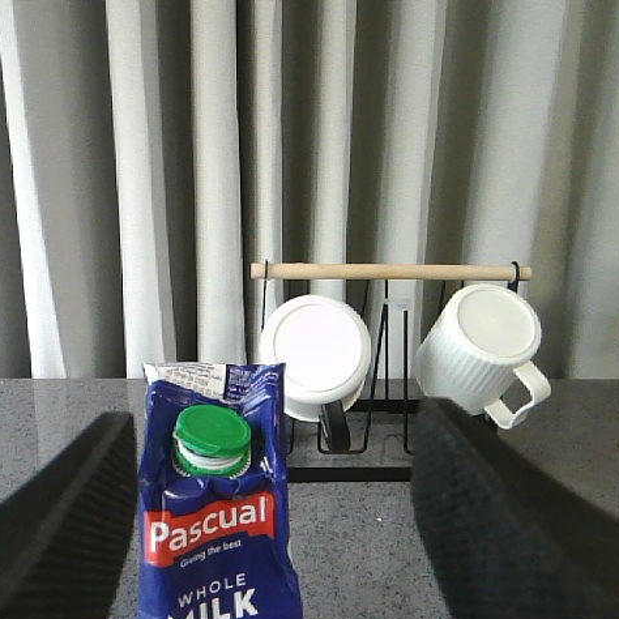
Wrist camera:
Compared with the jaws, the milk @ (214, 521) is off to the left.
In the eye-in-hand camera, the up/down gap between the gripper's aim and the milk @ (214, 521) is 9.7 cm down.
